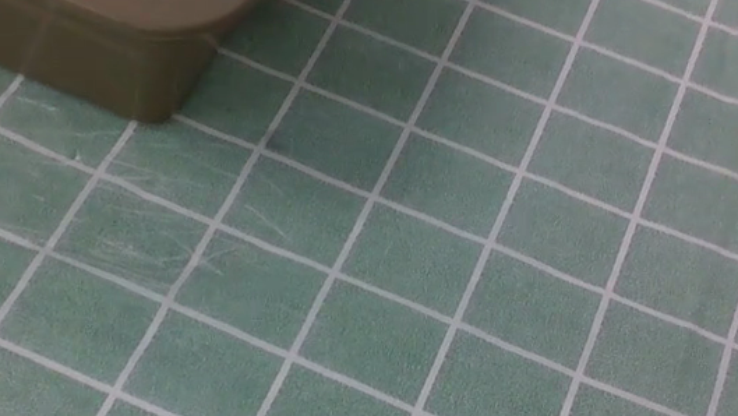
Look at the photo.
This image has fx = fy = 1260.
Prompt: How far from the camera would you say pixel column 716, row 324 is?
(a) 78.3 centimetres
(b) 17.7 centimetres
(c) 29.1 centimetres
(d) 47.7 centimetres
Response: (d) 47.7 centimetres

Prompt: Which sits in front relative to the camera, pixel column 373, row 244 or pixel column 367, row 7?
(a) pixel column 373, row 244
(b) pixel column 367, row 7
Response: (a) pixel column 373, row 244

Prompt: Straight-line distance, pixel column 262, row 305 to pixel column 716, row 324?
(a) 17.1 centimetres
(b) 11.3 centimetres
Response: (a) 17.1 centimetres

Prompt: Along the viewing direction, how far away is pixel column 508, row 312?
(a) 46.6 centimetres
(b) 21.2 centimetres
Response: (a) 46.6 centimetres

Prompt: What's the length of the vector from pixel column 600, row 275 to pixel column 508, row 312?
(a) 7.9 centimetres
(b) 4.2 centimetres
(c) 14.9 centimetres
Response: (b) 4.2 centimetres

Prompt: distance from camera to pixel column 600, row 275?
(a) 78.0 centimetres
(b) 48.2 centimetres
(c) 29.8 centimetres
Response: (b) 48.2 centimetres

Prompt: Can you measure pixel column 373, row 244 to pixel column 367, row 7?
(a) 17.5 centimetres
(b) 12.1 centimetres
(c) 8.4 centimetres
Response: (b) 12.1 centimetres

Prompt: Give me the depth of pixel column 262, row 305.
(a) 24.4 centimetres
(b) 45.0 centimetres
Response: (b) 45.0 centimetres

